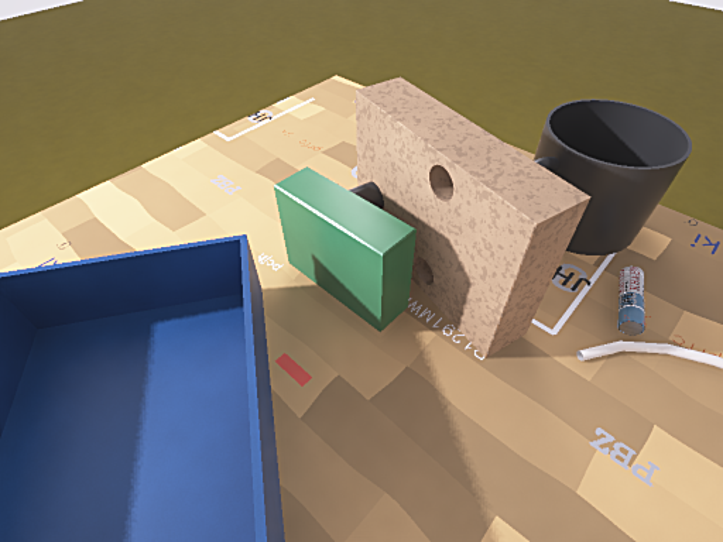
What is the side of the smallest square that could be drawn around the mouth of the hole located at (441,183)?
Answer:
2.1 centimetres
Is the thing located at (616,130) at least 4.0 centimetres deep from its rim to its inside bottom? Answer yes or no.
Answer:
yes
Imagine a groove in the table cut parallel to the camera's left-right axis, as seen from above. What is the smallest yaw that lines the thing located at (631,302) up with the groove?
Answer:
67°
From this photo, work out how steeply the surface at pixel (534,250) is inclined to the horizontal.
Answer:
90°
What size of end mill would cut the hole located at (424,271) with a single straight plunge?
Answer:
2.0 centimetres
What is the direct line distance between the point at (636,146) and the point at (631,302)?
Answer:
13.6 centimetres
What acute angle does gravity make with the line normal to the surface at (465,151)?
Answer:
0°
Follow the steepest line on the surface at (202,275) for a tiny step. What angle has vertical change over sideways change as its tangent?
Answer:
90°
